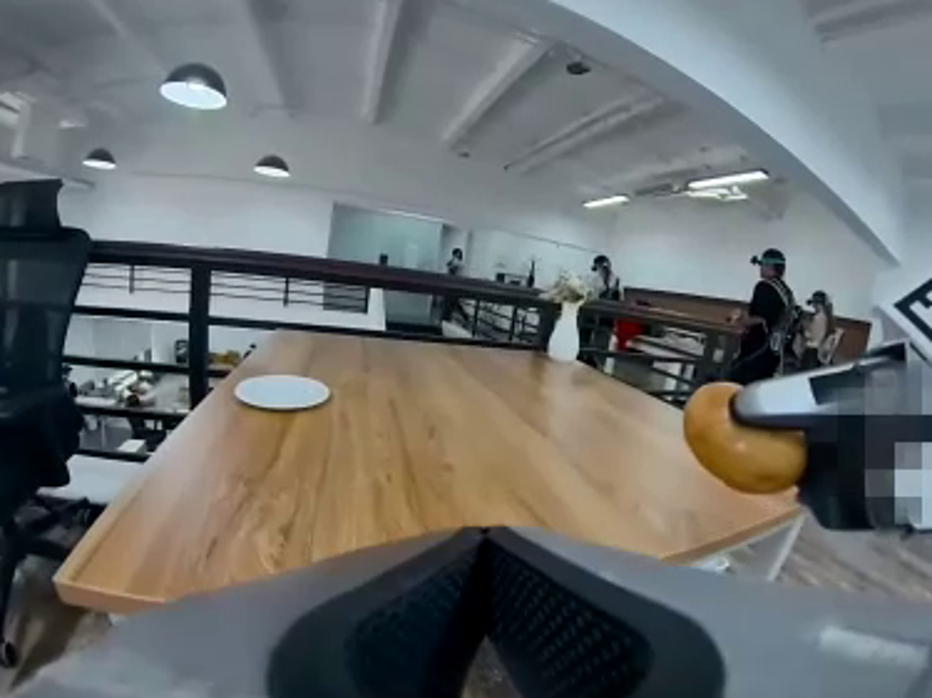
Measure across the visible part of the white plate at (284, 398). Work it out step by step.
Actual size ~ 15.5 cm
Edge pixels: (234, 393), (329, 393)
Size in pixels = 329 - 234 = 95 px
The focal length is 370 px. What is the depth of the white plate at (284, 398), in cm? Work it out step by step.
Distance from the camera = focal length * actual size / size in pixels = 370 * 15.5 / 95 = 60.4 cm
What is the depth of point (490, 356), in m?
1.18
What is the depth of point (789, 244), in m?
4.31
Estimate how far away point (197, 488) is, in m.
0.32
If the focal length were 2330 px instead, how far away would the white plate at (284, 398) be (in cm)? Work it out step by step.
Distance from the camera = focal length * actual size / size in pixels = 2330 * 15.5 / 95 = 380.2 cm
